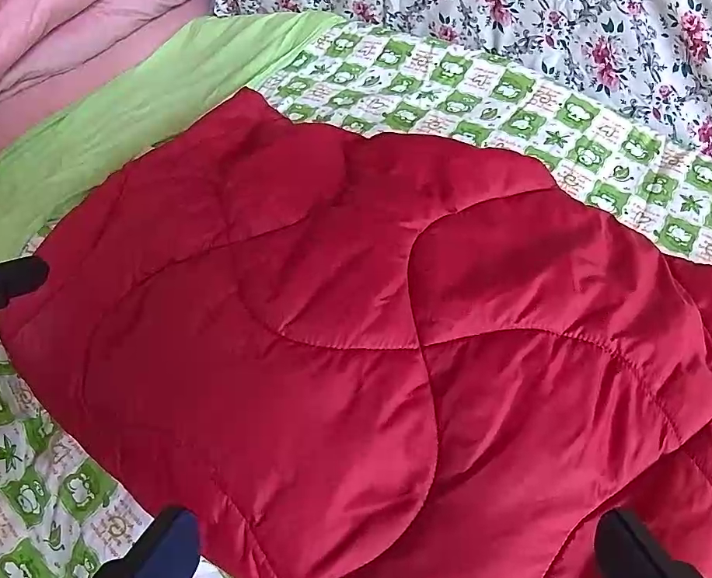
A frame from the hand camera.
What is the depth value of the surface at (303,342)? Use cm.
22.0 cm
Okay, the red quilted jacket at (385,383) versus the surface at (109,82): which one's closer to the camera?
the red quilted jacket at (385,383)
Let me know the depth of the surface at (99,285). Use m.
0.274 m
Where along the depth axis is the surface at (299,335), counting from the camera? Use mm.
222 mm
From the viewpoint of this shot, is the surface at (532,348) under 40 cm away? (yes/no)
yes
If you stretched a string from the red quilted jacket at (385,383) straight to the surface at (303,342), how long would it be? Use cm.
4.3 cm
